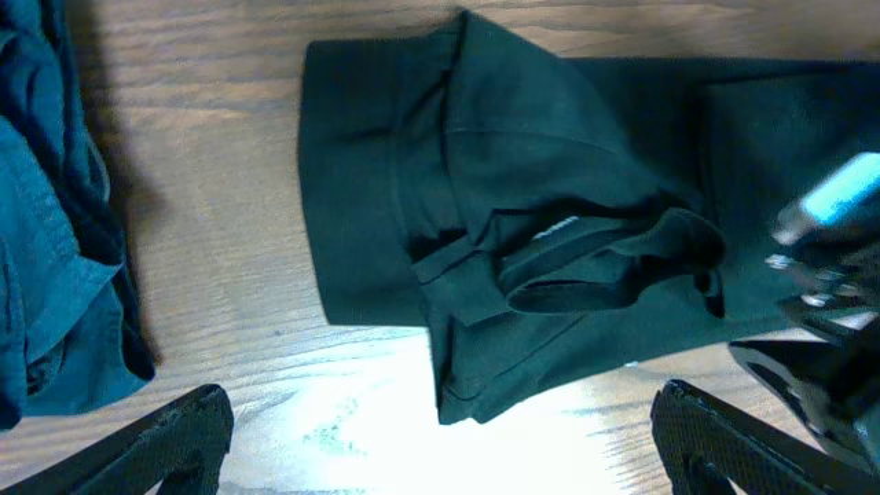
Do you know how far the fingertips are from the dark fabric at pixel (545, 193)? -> That's about 213 millimeters.
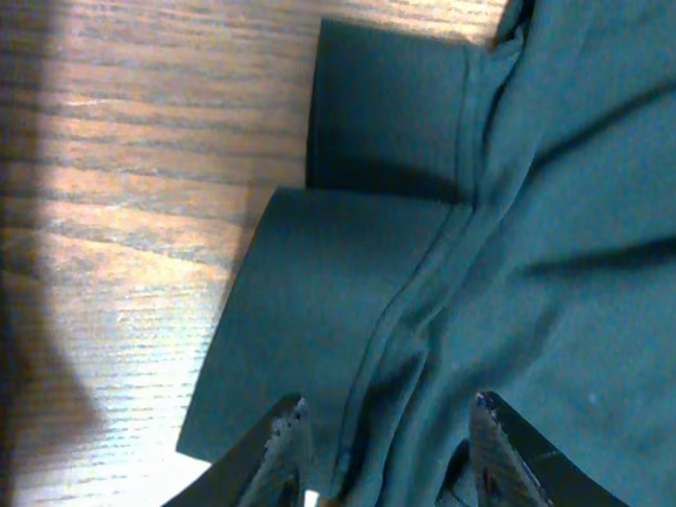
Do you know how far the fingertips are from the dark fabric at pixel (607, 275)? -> That's about 161 millimeters.
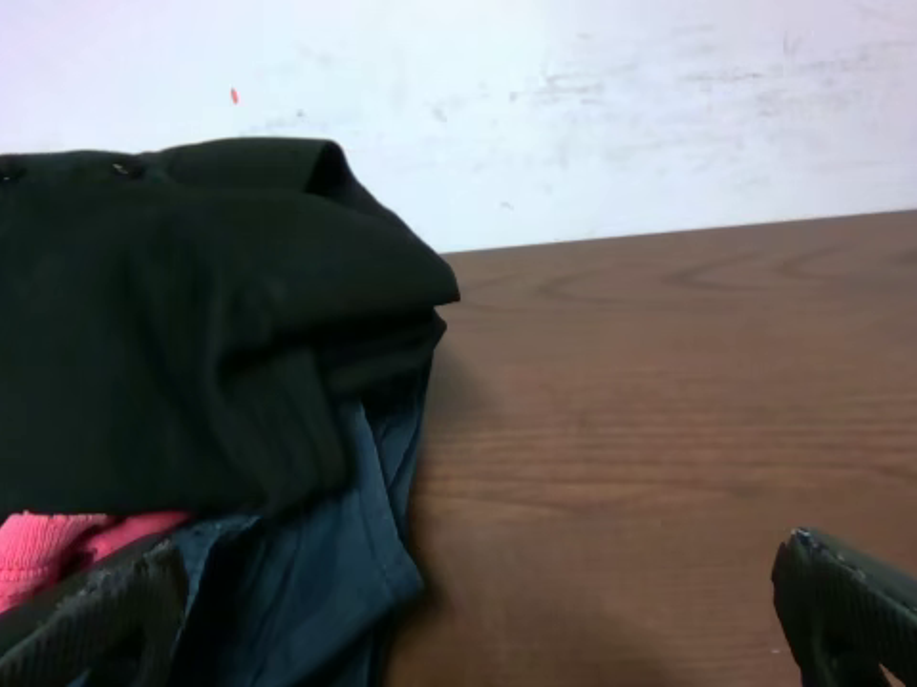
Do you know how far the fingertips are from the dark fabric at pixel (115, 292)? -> That's about 167 millimeters.
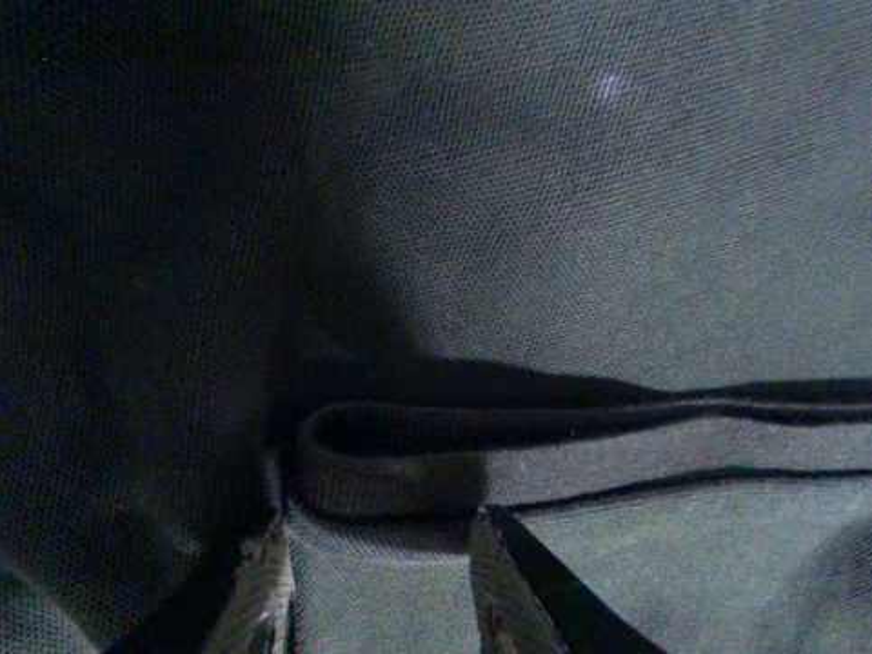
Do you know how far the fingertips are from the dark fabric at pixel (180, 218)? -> That's about 57 millimeters.
